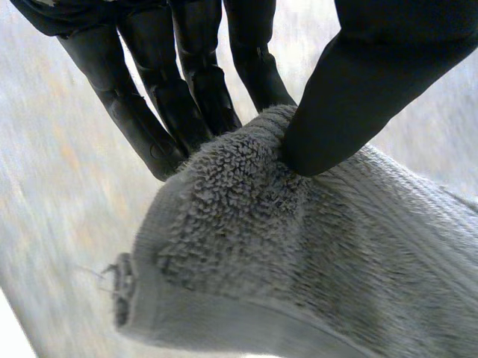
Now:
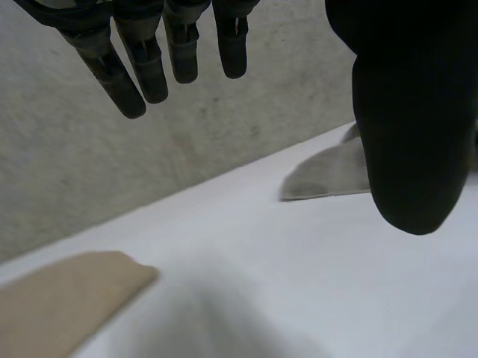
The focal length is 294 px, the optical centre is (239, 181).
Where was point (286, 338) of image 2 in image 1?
out of view
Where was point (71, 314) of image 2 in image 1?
out of view
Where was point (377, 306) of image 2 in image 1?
out of view
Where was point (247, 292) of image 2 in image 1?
out of view
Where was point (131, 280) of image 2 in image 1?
out of view
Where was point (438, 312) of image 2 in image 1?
out of view
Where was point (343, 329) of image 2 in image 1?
out of view
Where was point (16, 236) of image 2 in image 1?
out of view
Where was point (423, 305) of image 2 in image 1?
out of view
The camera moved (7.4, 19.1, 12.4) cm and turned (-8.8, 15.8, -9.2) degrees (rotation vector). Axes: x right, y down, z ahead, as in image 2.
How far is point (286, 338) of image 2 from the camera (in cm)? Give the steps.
In image 1: out of view, so can't triangulate
Depth by eye ≈ 17.5 cm
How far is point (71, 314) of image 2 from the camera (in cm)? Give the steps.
In image 1: out of view, so can't triangulate
Depth by eye ≈ 23.7 cm
